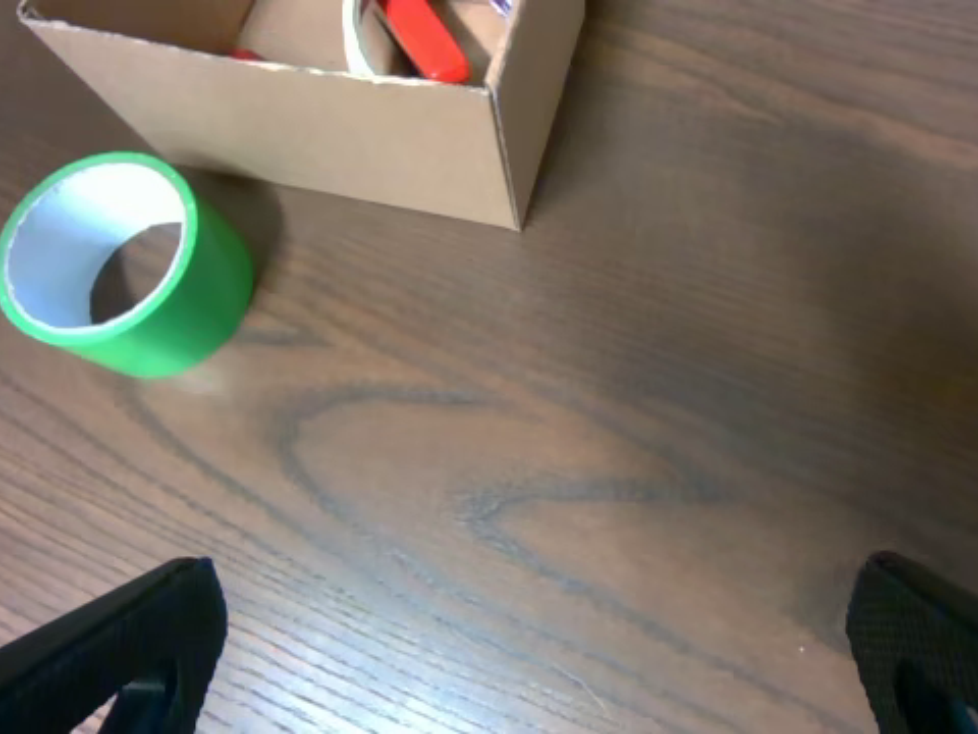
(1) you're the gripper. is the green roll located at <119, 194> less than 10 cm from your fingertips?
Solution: no
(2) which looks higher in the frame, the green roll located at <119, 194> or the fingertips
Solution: the green roll located at <119, 194>
